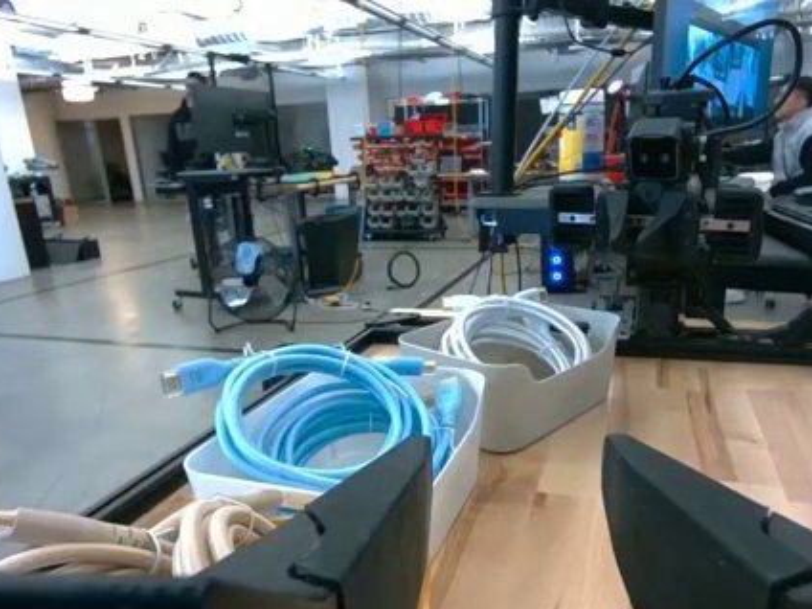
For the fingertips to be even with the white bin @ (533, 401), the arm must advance 0.281 metres.
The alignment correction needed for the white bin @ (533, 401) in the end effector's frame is 0.043 metres right and 0.118 metres down.
